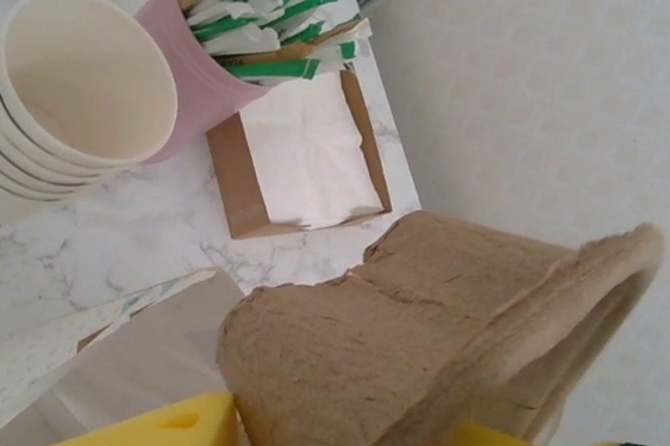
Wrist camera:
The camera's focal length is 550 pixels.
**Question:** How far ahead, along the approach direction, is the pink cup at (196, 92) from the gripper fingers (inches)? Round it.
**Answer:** 13 in

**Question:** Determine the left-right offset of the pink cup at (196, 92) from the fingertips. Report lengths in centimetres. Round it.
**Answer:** 8 cm to the left

